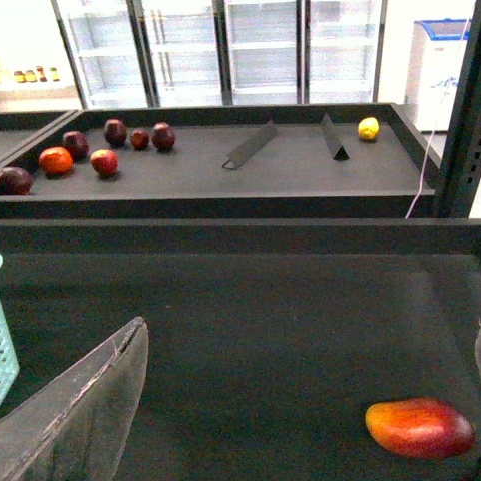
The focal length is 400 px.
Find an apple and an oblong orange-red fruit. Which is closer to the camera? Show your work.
Apple: at (103, 159), depth ≈ 116.9 cm
Oblong orange-red fruit: at (422, 428), depth ≈ 45.6 cm
Depths: 45.6 < 116.9
Answer: oblong orange-red fruit
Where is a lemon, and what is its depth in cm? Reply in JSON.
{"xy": [369, 127], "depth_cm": 136.3}
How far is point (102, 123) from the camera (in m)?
1.56
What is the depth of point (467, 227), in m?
0.80
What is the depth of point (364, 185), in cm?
108.7
